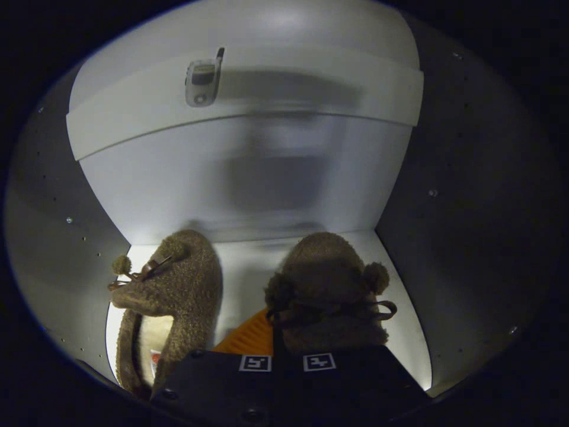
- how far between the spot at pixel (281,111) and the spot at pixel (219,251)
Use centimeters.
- roughly 17.3 cm
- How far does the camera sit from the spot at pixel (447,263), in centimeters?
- roughly 10.8 cm
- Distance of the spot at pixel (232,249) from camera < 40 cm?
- yes
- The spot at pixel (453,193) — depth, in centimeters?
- roughly 10.2 cm
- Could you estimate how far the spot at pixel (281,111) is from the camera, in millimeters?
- roughly 122 mm
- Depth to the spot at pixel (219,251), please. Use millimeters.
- roughly 207 mm
